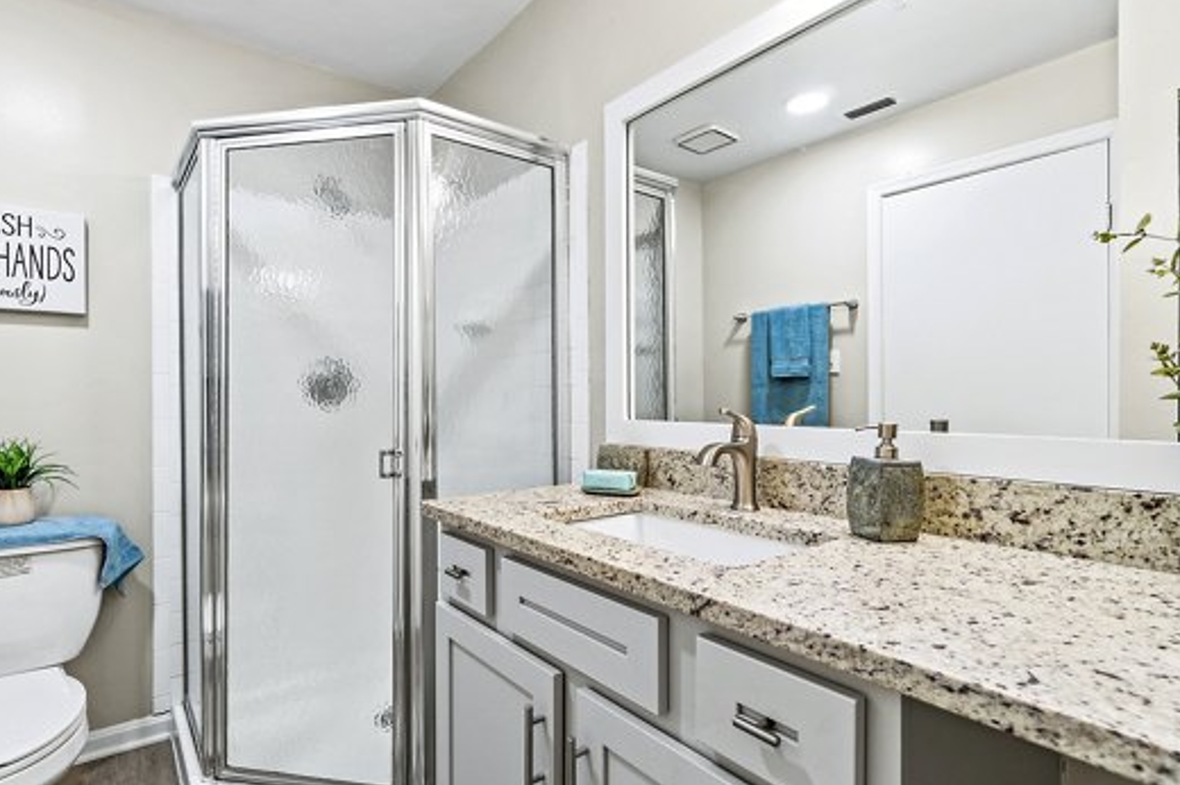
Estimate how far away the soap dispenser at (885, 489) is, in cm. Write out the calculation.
Edge pixels: (887, 422), (884, 542)
Real span ≈ 19.1 cm
Span in pixels = sqrt((887 - 884)^2 + (542 - 422)^2) = 120 px
Focal length ≈ 630 px
Distance = focal length * real span / span in pixels = 630 * 19.1 / 120 = 100.3 cm
